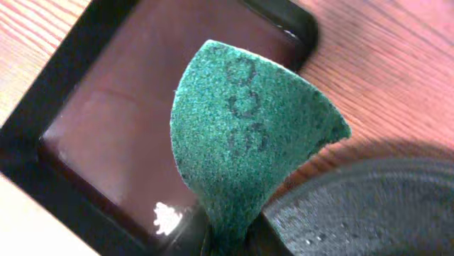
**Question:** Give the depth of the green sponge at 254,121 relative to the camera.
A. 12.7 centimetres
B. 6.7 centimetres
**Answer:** B.

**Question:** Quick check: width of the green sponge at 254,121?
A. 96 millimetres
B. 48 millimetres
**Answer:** B.

